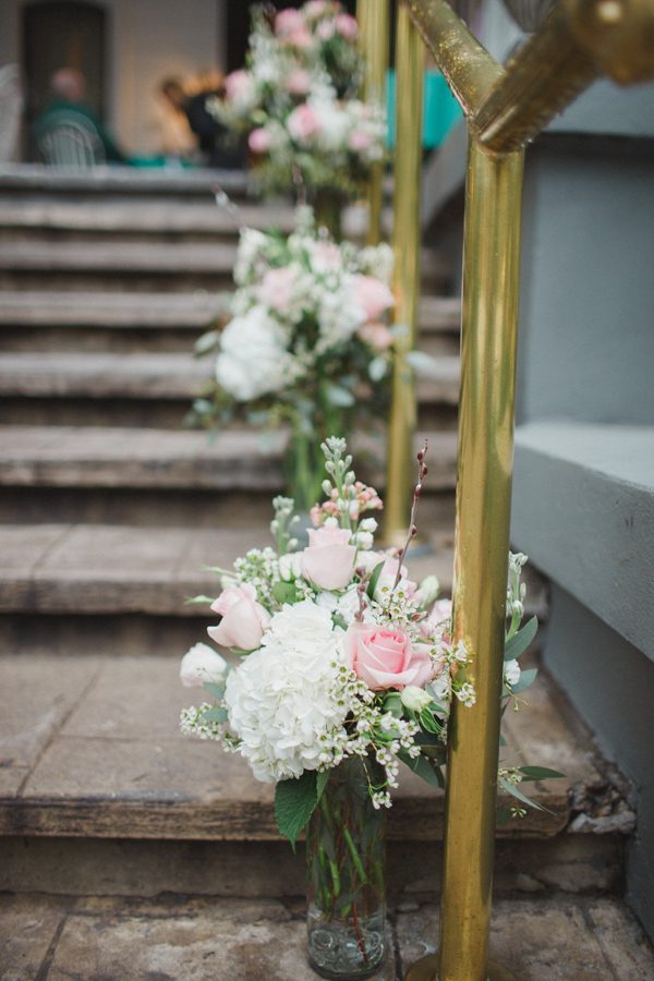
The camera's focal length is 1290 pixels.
1. How far back from the lens is the floral arrangement located at <338, 656>?
a: 1.25 m
b: 2.65 m
c: 0.59 m
a
2. Please give distance of the floral arrangement located at <338, 656> from the green leaf located at <295, 804>.
a: 0.09 m
b: 0.16 m
b
3. Pick the farther one: point <608, 37> or the pink rose bud located at <386, 657>.
a: the pink rose bud located at <386, 657>
b: point <608, 37>
a
4. Determine whether the green leaf located at <295, 804> is positioned at a distance of less than 0.9 m from the camera.
a: No
b: Yes
a
5. What's the 3D distance point <621, 713> to the pink rose bud located at <386, 657>?
a: 0.50 m
b: 0.24 m
c: 0.11 m
d: 0.05 m
a
6. Depth-wise, which is further back, point <201, 773> or point <456, 746>?
a: point <201, 773>
b: point <456, 746>
a
7. how far away is point <621, 713> from the camera in this shot
a: 1.61 m
b: 0.99 m
a
